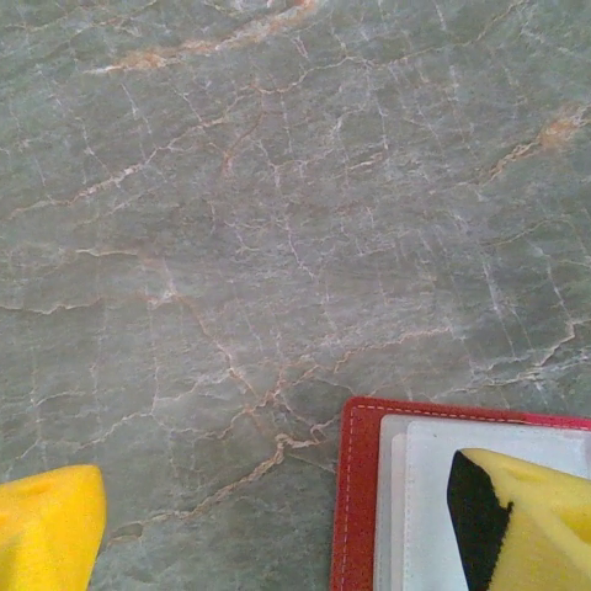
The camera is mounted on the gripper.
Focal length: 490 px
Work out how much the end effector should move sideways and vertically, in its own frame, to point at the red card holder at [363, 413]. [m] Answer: right by 0.03 metres / down by 0.03 metres
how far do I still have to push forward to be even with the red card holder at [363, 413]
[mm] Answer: 57 millimetres
